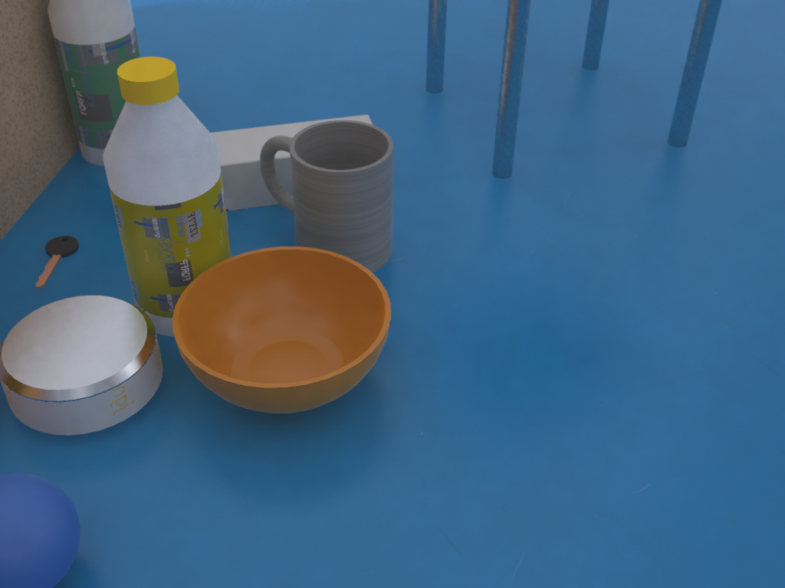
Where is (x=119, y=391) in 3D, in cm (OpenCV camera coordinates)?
(-14.4, 5.2, 47.8)

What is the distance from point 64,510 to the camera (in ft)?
1.31

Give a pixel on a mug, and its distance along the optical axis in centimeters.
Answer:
(338, 196), 55.6 centimeters

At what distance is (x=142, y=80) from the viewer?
18.23 inches

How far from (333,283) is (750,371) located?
25.2 cm

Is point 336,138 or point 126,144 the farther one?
point 336,138

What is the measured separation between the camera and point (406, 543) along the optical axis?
43.7 cm

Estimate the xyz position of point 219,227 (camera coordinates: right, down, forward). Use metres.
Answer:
(-0.100, -0.038, 0.524)

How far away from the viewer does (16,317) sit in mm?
564

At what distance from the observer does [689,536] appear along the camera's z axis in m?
0.44

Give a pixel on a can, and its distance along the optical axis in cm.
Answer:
(80, 365), 48.1 cm

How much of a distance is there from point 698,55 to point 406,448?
15.69 inches

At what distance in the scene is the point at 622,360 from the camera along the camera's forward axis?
53.9 cm

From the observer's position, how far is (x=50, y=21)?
643 mm

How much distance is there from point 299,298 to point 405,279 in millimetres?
80

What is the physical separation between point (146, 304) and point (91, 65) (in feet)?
0.70

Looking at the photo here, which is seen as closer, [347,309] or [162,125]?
[162,125]

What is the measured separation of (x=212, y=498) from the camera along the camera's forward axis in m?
0.46

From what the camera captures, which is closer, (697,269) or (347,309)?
(347,309)
